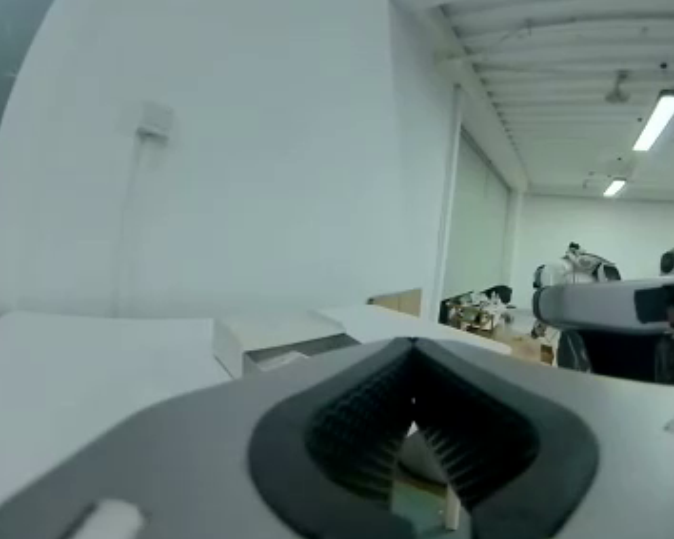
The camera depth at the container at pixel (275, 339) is 22.3 inches.
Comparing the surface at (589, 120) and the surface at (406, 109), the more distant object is the surface at (589, 120).
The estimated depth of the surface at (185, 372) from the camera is 20.9 inches.
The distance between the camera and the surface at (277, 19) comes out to 30.9 inches.
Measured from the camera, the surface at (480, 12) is 49.4 inches away.
